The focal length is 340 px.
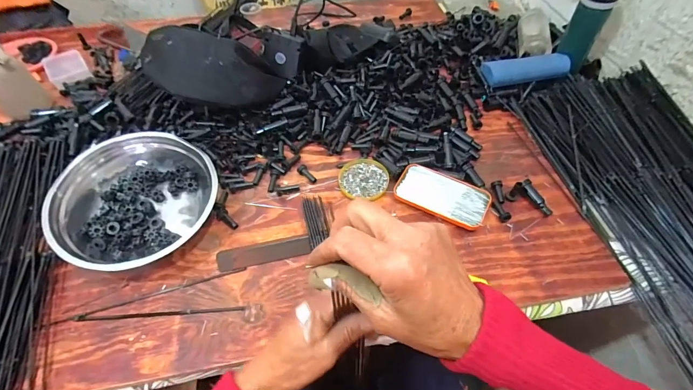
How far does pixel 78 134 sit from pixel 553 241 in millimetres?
841

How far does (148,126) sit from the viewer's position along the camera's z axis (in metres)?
0.646

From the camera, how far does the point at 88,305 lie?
0.471 metres

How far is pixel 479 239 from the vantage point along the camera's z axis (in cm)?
50.5

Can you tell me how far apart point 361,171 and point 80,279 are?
17.72 inches

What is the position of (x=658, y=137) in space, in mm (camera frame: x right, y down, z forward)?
(533, -99, 563)

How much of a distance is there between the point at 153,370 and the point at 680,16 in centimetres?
95.4

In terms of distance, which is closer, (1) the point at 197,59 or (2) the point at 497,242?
(2) the point at 497,242

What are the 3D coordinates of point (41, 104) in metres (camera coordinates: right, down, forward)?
(-0.619, -0.185, 0.717)

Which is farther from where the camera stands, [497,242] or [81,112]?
[81,112]

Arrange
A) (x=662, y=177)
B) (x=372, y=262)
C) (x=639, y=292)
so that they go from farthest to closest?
(x=662, y=177), (x=639, y=292), (x=372, y=262)

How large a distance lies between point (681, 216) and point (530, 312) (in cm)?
28.5

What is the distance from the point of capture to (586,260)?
0.479 m

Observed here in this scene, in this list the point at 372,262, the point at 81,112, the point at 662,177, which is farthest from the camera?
the point at 81,112

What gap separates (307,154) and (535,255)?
1.341ft

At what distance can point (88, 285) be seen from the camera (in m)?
0.491

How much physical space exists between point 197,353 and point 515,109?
2.264 feet

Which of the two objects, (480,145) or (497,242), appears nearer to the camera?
(497,242)

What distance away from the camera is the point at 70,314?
1.510 feet

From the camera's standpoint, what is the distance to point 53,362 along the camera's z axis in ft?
1.416

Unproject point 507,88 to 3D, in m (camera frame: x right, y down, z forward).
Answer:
(0.326, -0.214, 0.676)

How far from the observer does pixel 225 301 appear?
1.535 ft

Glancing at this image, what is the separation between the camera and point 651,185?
1.734 ft
